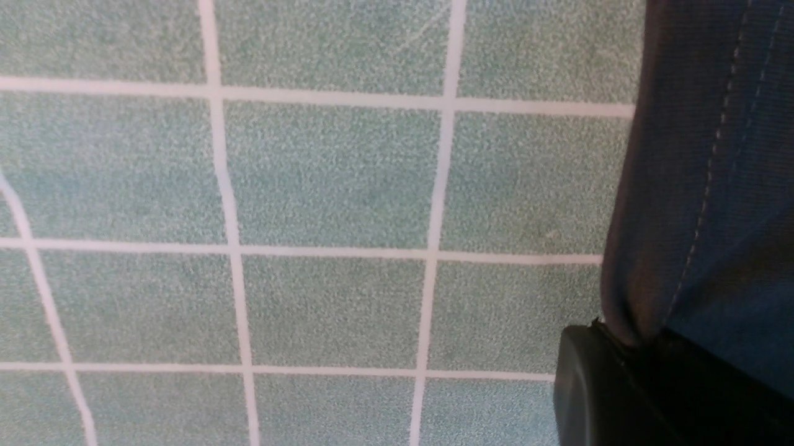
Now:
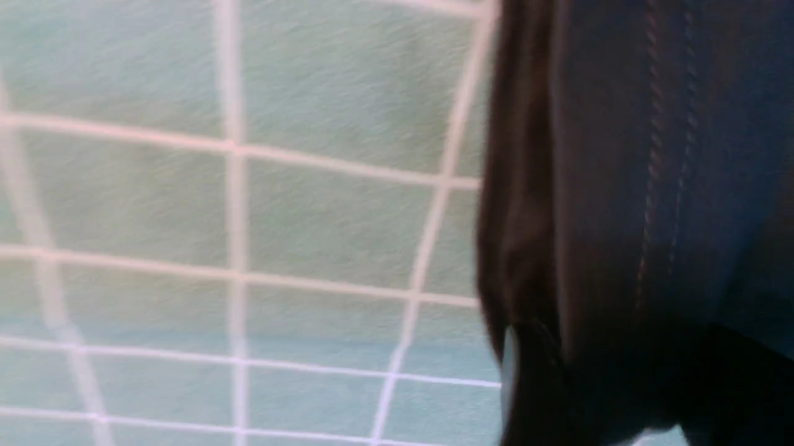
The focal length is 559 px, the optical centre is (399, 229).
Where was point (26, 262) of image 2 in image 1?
out of view
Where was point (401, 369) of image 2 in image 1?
[246, 234]
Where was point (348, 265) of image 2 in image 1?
[113, 52]
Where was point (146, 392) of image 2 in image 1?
out of view
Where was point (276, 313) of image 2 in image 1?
[50, 149]
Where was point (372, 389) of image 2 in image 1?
[220, 272]
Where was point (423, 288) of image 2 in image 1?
[227, 86]
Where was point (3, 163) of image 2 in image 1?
out of view
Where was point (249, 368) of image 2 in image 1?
[50, 247]
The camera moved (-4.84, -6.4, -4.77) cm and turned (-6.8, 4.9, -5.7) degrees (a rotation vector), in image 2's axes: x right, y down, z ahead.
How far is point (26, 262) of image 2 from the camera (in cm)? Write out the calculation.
Same point in image 1: out of view, so can't triangulate
Estimated depth ≈ 14.4 cm
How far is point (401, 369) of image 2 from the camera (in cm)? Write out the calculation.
Same point in image 1: (246, 234)
Lens distortion: small
With the camera's turn undone = (246, 234) rotated by (6.8, -4.9, 5.7) degrees = (195, 148)
Shift in y = 148 - 369 = -221 px
Pixels from centre = 148 - 229 = -81 px
Depth = (focal length · move down - pixels from centre · move ahead) / shift = (559 · (-6.4) - (-81) · (-4.77)) / (-221) = (-3577.6 - 386.37) / (-221) = -3963.97 / (-221) = 17.9 cm
